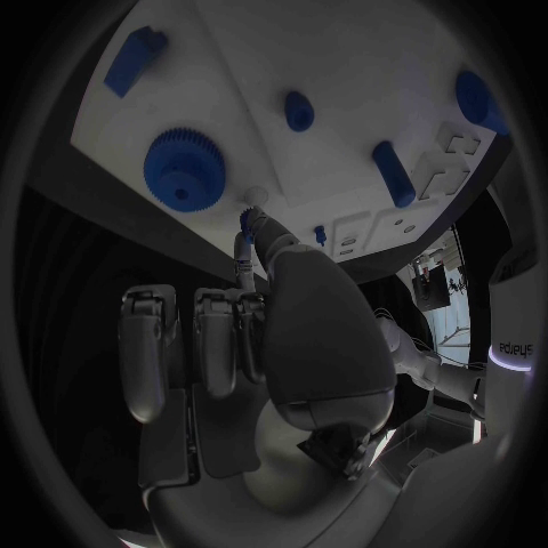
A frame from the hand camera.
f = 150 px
- closest to cam between the spot at pixel column 164, row 138 and the spot at pixel column 338, row 219?
- The spot at pixel column 164, row 138 is closer to the camera.
- The spot at pixel column 228, row 257 is how far from the camera, in centimetres? Roughly is fine.
- Looks like 25 centimeters.
- Less than 20 centimeters between the lens and the spot at pixel column 291, row 155? Reply YES or NO.
- YES
- Give me the depth of the spot at pixel column 395, row 301. [centimetres] Roughly is fine.
- About 115 centimeters.
- Distance of the spot at pixel column 140, row 200 from camera < 8.4 centimeters? Reply YES or NO.
- NO
- what depth is the spot at pixel column 257, row 142 at
[centimetres] Roughly is fine.
- About 9 centimeters.
